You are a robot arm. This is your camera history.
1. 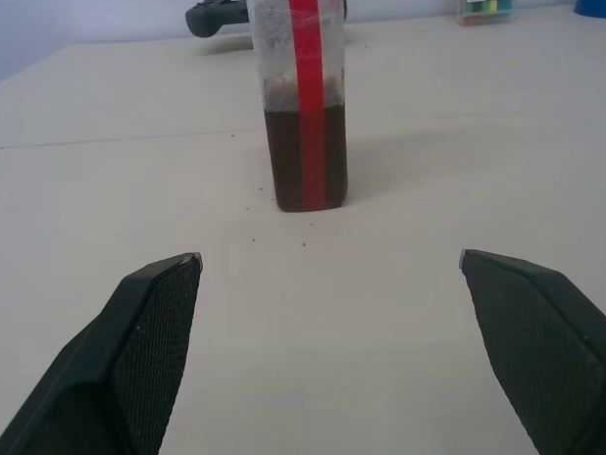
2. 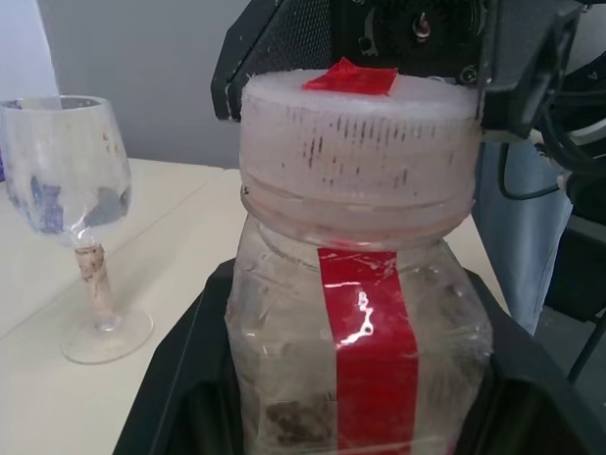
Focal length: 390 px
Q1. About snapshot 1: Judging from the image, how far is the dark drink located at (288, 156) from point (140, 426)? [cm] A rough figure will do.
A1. ~16 centimeters

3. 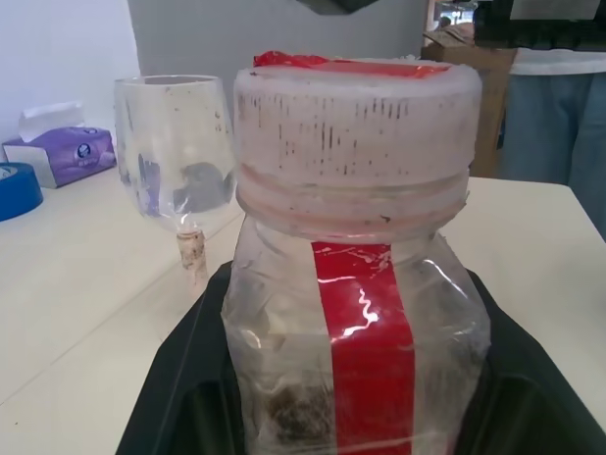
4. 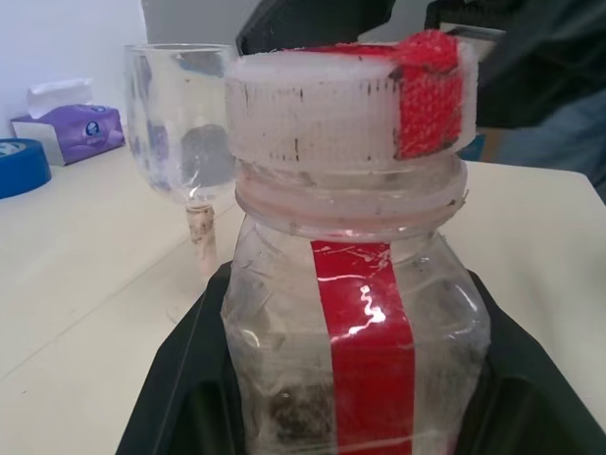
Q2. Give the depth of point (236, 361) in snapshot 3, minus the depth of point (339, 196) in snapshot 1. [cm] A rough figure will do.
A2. -16 centimeters

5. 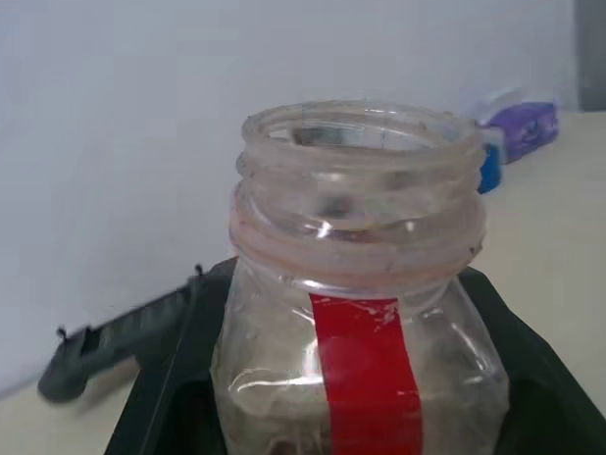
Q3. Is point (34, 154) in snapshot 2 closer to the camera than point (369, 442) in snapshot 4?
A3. no

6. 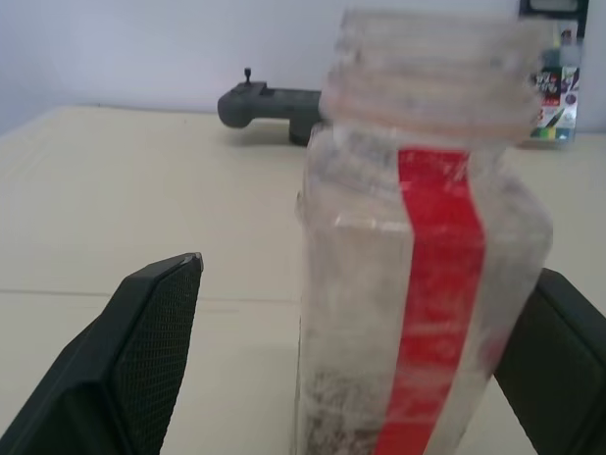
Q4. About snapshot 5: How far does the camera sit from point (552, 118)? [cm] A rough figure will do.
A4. ~62 centimeters

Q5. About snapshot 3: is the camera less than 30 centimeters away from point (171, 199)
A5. yes

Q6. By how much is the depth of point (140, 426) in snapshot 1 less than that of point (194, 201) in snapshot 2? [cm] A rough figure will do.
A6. 45 centimeters

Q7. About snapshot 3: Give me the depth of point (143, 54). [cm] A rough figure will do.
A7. ~78 centimeters

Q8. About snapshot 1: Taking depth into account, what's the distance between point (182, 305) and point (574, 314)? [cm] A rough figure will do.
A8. ~8 centimeters

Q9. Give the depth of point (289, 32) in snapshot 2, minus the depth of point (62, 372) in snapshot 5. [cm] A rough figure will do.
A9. -29 centimeters

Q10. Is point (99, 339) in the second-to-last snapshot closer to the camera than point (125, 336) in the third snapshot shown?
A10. no

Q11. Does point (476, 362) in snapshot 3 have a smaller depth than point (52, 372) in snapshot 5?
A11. yes

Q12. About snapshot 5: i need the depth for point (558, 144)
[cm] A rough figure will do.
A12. ~62 centimeters

